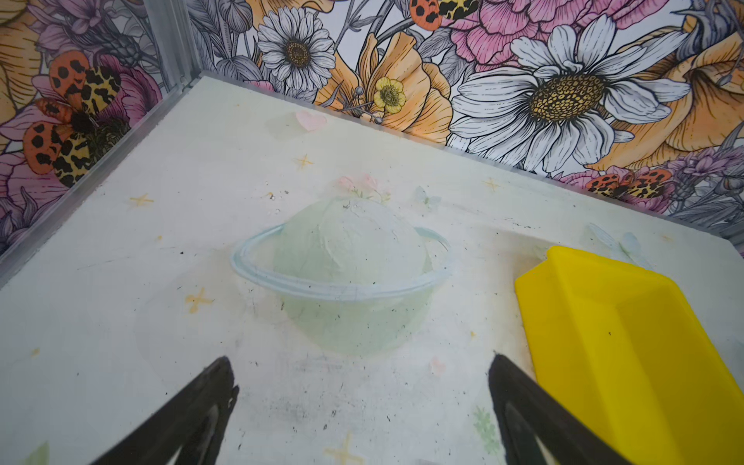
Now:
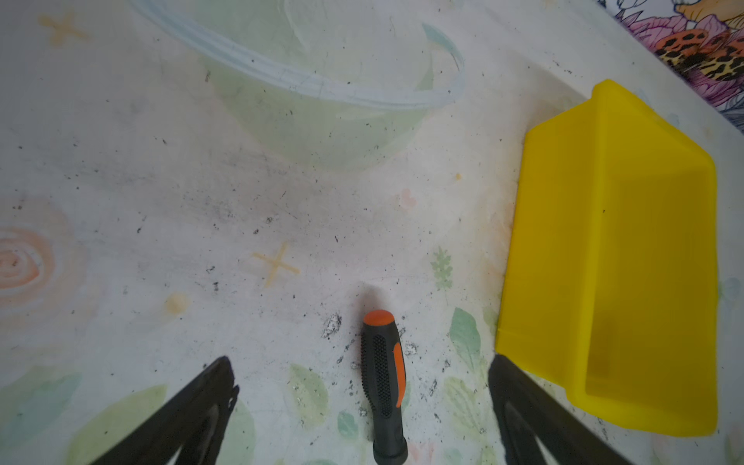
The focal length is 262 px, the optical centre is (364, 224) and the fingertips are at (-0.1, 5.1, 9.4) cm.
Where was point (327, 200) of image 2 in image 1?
[375, 383]
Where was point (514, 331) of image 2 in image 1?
out of view
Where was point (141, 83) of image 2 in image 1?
[241, 323]
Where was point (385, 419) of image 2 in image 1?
out of view
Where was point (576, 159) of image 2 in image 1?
[558, 307]
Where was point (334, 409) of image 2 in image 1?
out of view
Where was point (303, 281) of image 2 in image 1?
out of view
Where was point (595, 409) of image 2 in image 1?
out of view
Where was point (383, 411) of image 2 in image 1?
out of view
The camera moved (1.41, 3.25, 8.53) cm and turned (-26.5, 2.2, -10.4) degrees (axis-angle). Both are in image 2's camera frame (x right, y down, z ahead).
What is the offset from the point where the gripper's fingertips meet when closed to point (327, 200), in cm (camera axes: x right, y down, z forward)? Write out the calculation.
Match in image 1: (375, 383)
Lens distortion: small, but non-square pixels can throw off triangulation
Depth by eye ≈ 20.3 cm
Right of the camera ≈ -2.9 cm
Down from the camera ≈ -1.7 cm
Offset = (right, down, depth) - fingertips = (-2.9, -1.7, 20.3) - (-0.1, 5.1, 9.4) = (-2.8, -6.8, 10.9) cm
Between the fingers? no
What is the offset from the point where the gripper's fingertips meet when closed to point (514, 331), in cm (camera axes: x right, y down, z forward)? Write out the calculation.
Match in image 1: out of view, so can't triangulate
Depth by eye ≈ 22.4 cm
Right of the camera ≈ 12.9 cm
Down from the camera ≈ 8.6 cm
Offset = (right, down, depth) - fingertips = (12.9, 8.6, 22.4) - (-0.1, 5.1, 9.4) = (13.0, 3.5, 13.0) cm
Between the fingers? no
